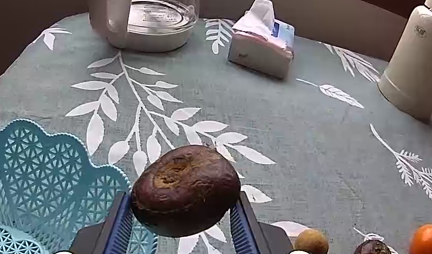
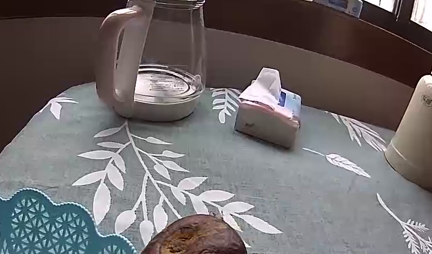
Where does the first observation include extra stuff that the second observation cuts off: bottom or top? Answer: Bottom.
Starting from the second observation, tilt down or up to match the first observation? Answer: Down.
